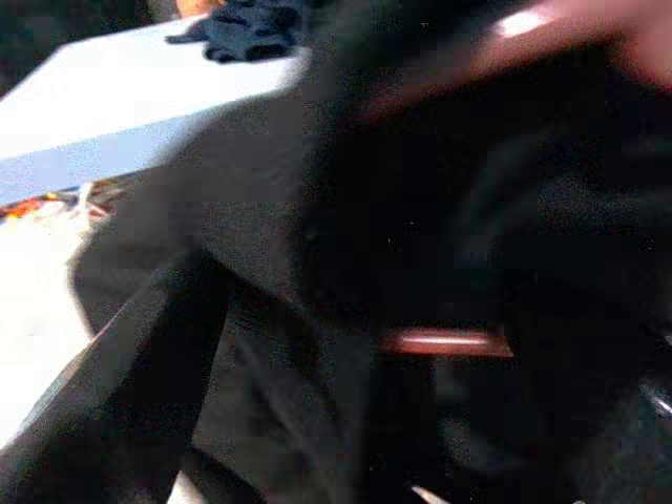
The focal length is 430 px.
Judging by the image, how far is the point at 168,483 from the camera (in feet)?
0.227

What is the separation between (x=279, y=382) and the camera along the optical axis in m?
0.101

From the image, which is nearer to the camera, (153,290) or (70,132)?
(153,290)

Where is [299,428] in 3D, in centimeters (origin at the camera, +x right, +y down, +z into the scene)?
(-1.0, 4.2, 10.1)

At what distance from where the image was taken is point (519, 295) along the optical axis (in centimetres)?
8.4

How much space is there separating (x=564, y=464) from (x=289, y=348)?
5.6 cm

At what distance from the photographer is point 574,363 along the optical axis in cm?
7.2

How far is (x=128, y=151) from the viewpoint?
36.3 centimetres

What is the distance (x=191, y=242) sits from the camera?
0.278ft

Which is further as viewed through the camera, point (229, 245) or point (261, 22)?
point (261, 22)

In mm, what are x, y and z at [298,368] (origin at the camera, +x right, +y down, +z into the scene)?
(-9, 26, 96)

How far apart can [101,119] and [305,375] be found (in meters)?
0.399

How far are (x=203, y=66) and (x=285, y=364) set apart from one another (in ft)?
1.672

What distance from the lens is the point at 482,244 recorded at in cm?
9.1

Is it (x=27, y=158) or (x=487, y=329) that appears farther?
(x=27, y=158)

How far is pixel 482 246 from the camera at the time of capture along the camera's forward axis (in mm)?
91

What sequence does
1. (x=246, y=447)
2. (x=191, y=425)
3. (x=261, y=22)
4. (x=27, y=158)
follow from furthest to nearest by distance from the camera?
(x=261, y=22), (x=27, y=158), (x=246, y=447), (x=191, y=425)

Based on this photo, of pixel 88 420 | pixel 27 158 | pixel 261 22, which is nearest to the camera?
pixel 88 420

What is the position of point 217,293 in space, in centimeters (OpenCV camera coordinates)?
(-2.5, 0.9, 8.8)

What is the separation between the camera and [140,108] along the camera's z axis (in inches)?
16.06

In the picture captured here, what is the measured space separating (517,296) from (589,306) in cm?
1.2

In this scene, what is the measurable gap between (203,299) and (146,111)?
372mm
